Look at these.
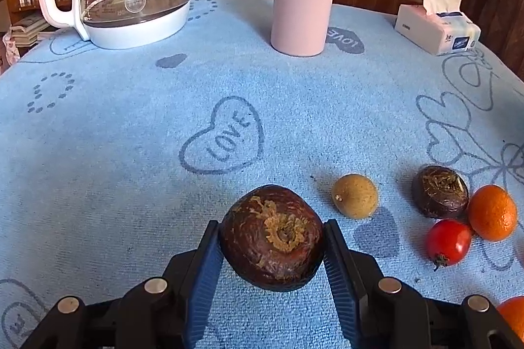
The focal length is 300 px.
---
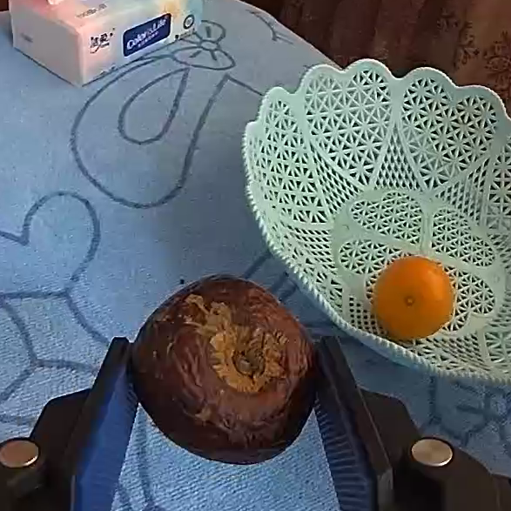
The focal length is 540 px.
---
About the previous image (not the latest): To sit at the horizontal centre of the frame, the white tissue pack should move left.
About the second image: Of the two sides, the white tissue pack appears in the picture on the left.
